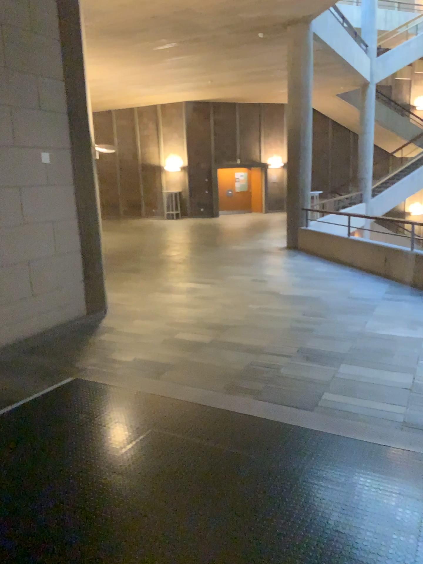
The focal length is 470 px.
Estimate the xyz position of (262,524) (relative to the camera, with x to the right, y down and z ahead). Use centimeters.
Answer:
(24, 116, 221)

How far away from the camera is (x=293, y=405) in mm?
3465

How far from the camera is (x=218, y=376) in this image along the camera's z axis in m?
4.01

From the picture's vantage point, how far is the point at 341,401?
351cm

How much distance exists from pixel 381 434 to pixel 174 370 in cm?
181

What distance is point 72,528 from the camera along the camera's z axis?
2.18 metres

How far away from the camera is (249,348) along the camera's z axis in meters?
4.66

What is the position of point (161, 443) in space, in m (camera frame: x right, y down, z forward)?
(-0.31, 1.04, 2.94)

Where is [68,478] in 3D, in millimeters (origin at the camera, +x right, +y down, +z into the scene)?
(-773, 1099, 2568)

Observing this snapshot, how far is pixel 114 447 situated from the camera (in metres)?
2.89

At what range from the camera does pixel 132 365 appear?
4277 mm

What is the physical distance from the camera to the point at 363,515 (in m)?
2.26

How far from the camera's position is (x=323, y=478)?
2.56m

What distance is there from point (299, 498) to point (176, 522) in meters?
0.64

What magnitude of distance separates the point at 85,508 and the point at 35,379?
6.50ft
